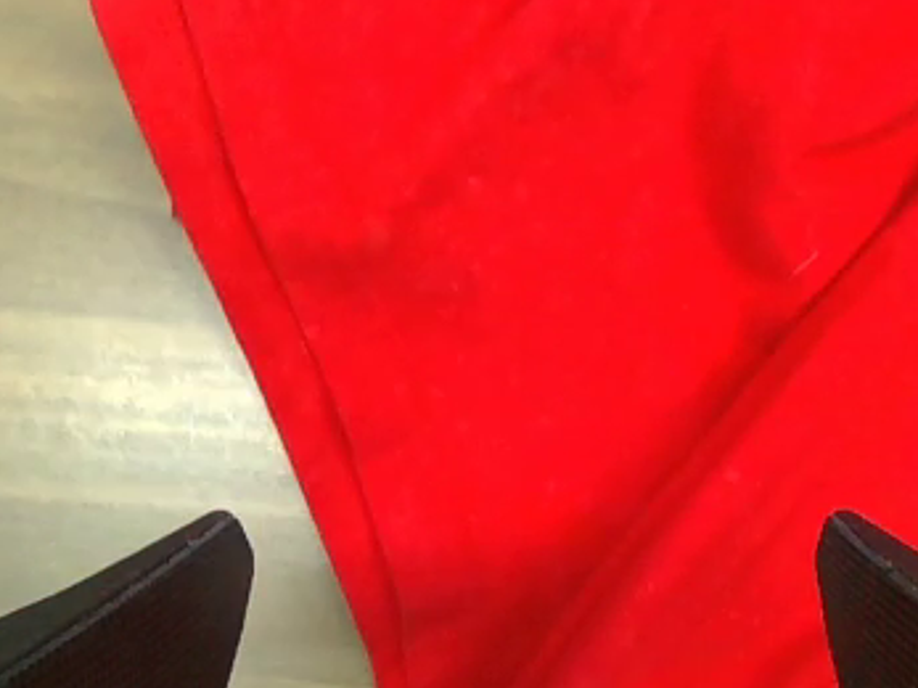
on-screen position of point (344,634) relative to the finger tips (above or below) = Below.
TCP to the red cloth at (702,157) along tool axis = 13.1 cm.
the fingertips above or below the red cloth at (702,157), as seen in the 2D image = Below.
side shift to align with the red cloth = Right: 3.9 cm.
